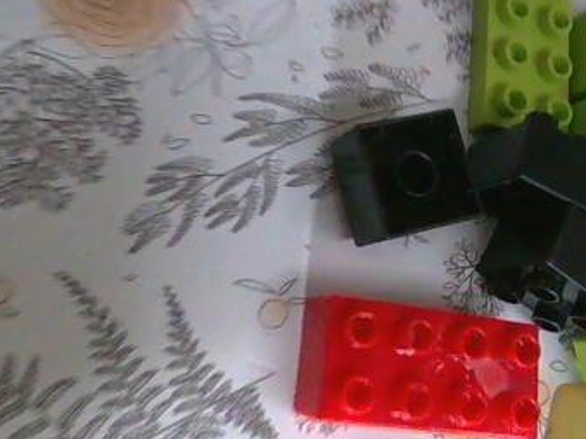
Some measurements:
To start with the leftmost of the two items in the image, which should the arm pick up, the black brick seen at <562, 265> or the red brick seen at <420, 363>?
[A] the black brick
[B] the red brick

B

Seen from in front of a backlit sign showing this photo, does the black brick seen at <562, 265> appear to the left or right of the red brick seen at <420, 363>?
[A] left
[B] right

B

